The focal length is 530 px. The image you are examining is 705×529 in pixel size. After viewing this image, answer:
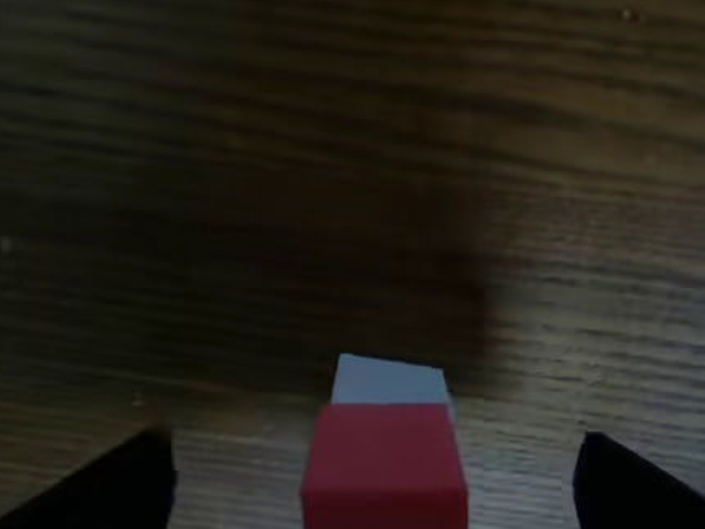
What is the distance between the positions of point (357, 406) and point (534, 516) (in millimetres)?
70

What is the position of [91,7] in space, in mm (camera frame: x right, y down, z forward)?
(-57, -57, 117)

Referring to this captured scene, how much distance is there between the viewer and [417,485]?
3.10 inches

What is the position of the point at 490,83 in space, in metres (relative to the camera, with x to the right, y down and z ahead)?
(0.031, -0.040, 0.116)

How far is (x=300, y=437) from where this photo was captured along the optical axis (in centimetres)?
13.5

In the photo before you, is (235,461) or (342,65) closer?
(342,65)

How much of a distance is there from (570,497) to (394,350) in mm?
62

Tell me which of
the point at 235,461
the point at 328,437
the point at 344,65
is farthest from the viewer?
the point at 235,461

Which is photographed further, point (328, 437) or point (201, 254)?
point (201, 254)

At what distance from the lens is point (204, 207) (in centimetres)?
12.5

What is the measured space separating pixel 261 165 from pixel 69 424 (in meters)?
0.084

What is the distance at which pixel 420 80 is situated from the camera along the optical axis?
0.117m

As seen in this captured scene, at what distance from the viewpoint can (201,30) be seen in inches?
4.61

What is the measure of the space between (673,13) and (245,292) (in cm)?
11.4

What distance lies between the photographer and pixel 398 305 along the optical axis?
0.127 m

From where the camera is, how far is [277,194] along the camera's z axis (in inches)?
4.85

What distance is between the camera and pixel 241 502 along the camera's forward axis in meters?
0.140

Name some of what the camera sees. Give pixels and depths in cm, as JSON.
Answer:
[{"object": "red cube", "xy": [386, 484], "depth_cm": 7.9}, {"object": "pale grey cube", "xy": [391, 380], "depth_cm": 12.1}]
